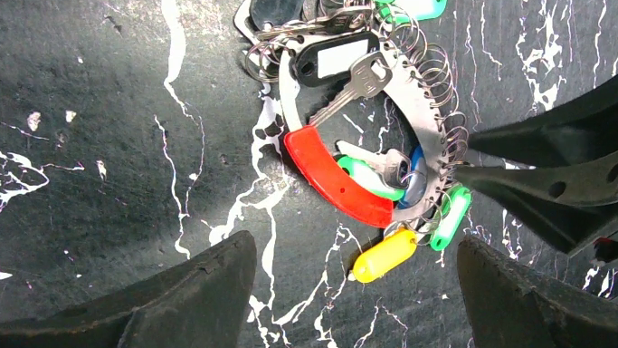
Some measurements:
Would a move to the left bring the gripper in line with the yellow key at (393,250)? no
Measure how far the green key at (356,167) is from the gripper's fingertips. Use inches. Digits only. 3.2
In gripper-forward terms, how far away is the yellow key at (393,250) from the tips? Use inches. Digits only. 1.9
